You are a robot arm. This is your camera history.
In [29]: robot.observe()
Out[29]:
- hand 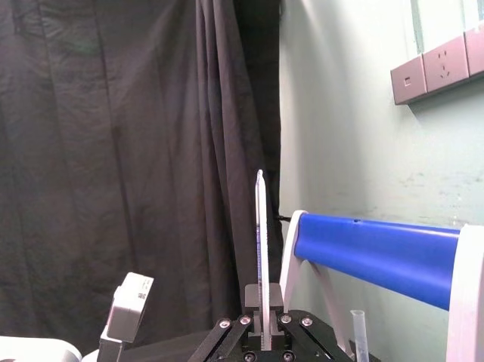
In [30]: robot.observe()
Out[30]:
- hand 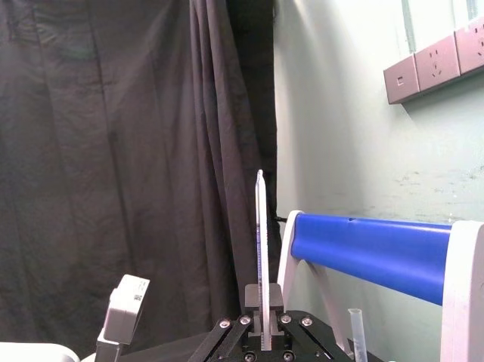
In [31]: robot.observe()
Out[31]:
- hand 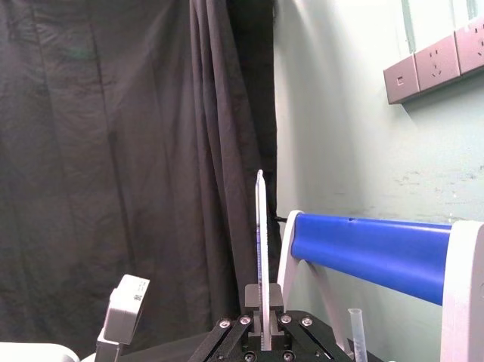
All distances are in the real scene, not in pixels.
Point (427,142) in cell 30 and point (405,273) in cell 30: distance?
Approximately 498 millimeters
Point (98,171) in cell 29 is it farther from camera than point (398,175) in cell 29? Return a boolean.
True
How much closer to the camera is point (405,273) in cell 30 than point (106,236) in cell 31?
814 millimeters
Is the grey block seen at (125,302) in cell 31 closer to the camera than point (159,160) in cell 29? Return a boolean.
True
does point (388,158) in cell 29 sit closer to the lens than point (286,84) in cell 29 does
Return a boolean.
True
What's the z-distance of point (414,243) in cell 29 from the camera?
Approximately 288 millimeters
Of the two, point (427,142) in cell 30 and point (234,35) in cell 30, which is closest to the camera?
Point (427,142) in cell 30
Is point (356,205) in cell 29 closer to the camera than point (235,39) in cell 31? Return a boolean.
True
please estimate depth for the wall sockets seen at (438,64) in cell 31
Approximately 586 millimeters
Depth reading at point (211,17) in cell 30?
Approximately 921 millimeters
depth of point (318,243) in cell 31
Approximately 428 millimeters
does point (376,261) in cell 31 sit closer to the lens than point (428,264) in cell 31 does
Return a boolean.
False
